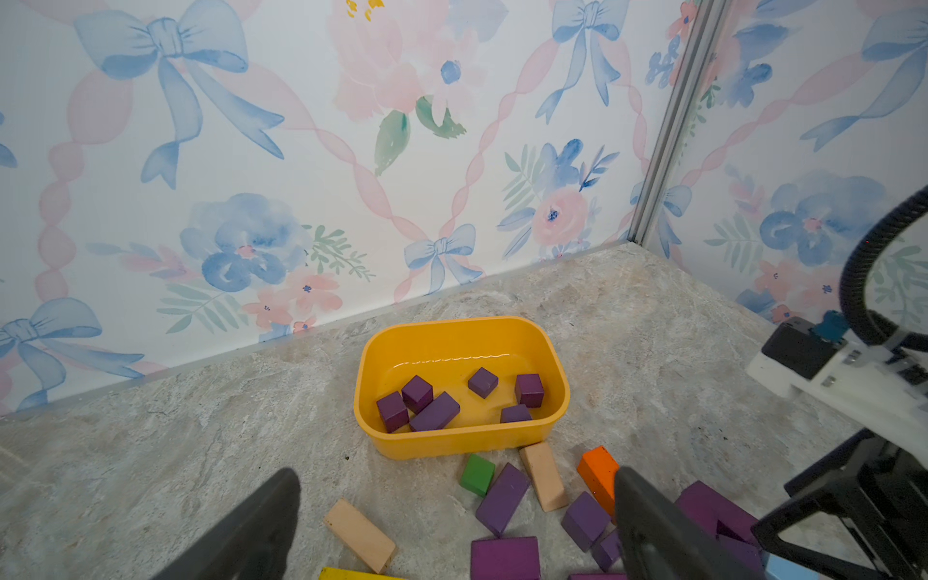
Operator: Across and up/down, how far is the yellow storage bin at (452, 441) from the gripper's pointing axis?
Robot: left: 0.005 metres / down: 0.197 metres
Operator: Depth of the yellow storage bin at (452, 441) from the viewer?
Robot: 0.343 metres
